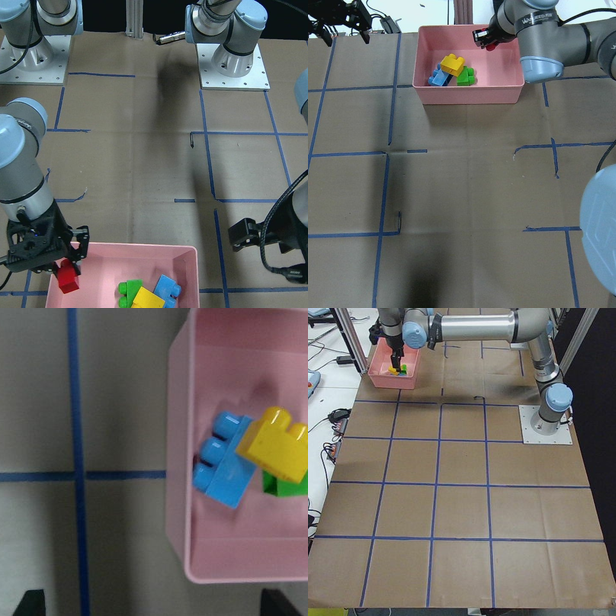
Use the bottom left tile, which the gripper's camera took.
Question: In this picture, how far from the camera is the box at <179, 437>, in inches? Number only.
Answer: 13.2

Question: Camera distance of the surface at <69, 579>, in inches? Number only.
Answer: 15.3

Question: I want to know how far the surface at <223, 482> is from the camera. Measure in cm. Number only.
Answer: 37.6

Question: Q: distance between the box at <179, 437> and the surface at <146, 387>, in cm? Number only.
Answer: 8.6

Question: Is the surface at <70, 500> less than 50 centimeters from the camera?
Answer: yes

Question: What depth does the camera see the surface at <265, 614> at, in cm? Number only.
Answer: 14.3

